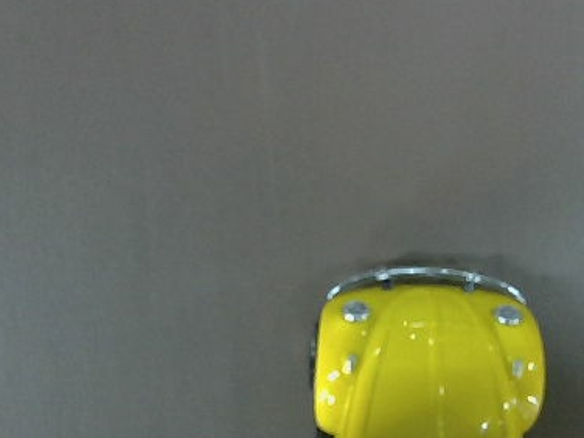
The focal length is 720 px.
the surface at 218,56 camera depth:
16.3 centimetres
lens-to-surface at 359,148 distance:
16.1 centimetres
closer: the surface at 441,336 or the surface at 479,177:
The surface at 441,336
